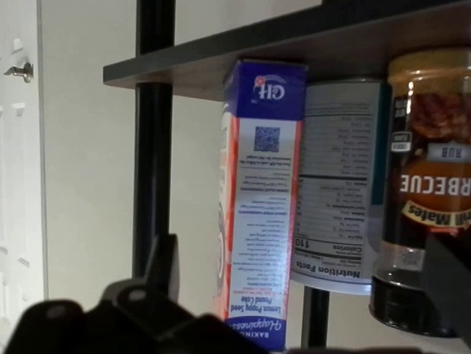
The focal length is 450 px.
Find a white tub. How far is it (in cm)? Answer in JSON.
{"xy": [338, 189], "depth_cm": 28.7}
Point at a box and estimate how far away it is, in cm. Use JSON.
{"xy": [262, 201], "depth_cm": 26.1}
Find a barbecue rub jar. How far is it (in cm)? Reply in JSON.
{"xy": [442, 164], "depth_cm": 21.7}
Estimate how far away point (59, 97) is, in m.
1.395
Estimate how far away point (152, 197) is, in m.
0.355
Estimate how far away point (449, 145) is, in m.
0.215
